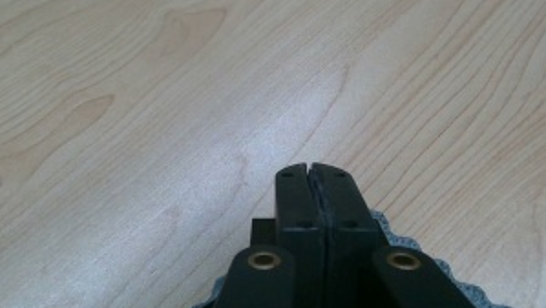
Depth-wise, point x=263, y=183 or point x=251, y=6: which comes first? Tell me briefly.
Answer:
Weighing point x=263, y=183 against point x=251, y=6 for camera distance, the nearer is point x=263, y=183.
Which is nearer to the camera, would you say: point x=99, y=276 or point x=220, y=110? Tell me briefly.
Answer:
Between point x=99, y=276 and point x=220, y=110, the one closer to the camera is point x=99, y=276.
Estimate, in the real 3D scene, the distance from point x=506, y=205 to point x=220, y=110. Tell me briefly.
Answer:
Measured point to point, point x=506, y=205 and point x=220, y=110 are 123 millimetres apart.
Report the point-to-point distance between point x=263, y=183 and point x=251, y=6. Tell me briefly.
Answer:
The real-world distance between point x=263, y=183 and point x=251, y=6 is approximately 91 millimetres.
